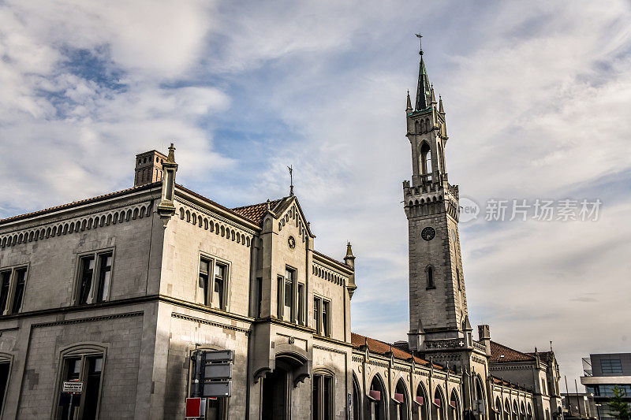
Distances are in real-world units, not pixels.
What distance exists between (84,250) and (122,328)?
4.67 meters

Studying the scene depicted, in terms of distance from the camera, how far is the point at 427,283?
69.6 metres

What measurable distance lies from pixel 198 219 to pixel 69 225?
6.04 meters

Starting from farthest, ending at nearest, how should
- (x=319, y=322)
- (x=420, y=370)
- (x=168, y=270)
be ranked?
(x=420, y=370) → (x=319, y=322) → (x=168, y=270)

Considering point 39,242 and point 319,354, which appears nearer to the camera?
point 39,242

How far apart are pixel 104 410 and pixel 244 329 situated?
713 cm

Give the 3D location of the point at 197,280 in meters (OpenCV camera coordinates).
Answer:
(-5.08, 3.06, 24.53)

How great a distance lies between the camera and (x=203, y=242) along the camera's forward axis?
25.2 meters

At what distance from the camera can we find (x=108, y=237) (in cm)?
2464

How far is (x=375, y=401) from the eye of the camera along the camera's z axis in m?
40.9

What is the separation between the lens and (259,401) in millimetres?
26250

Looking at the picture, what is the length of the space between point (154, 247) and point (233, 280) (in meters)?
4.82

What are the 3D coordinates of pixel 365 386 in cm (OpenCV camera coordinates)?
(350, 1234, 3981)

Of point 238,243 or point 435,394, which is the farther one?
point 435,394

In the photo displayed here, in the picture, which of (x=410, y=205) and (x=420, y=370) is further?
(x=410, y=205)

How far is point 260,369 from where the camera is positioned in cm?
2614

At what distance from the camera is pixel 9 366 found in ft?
81.9

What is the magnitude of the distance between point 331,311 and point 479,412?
3484cm

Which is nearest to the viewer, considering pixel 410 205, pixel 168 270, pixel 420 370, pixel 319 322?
pixel 168 270

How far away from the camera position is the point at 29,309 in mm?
25578

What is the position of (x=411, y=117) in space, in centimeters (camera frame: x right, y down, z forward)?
(1339, -1300, 7962)

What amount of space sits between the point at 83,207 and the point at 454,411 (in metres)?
44.8

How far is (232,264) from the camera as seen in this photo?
2681cm
